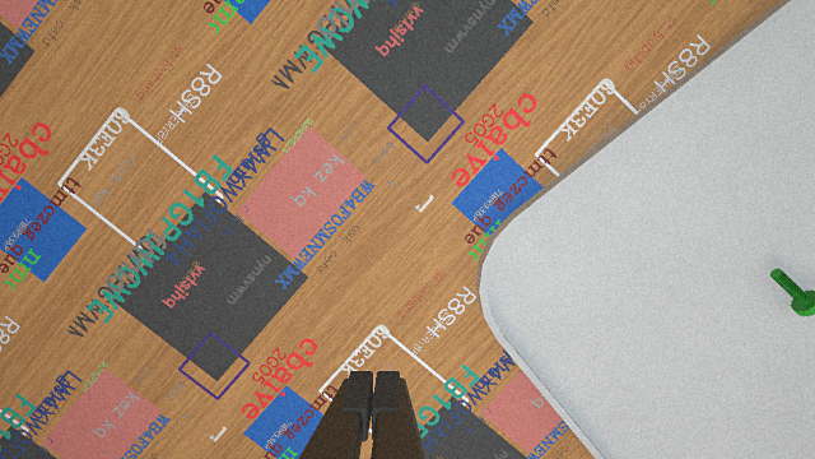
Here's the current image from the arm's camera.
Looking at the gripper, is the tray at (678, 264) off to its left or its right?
Right
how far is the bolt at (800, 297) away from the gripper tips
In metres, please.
Approx. 0.243 metres
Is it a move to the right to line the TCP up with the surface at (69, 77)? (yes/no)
No
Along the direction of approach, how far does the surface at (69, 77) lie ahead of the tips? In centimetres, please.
Approx. 12.6 centimetres
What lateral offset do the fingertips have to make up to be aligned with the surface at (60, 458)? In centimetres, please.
Left by 18.1 centimetres
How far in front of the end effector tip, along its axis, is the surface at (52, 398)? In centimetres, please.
Approx. 12.6 centimetres
